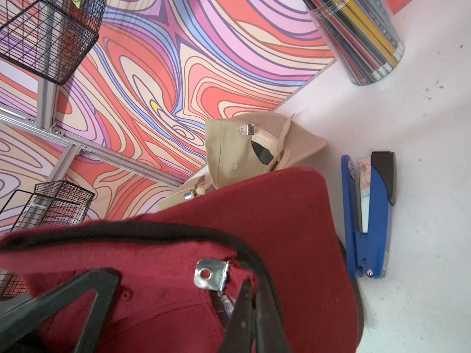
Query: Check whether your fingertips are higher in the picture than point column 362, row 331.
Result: Yes.
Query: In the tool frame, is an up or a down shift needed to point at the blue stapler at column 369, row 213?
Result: The gripper should go down.
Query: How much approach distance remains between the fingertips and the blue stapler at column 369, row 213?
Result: Still 137 mm.
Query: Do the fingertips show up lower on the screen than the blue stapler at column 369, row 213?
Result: Yes.
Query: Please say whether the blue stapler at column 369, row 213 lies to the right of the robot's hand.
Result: Yes
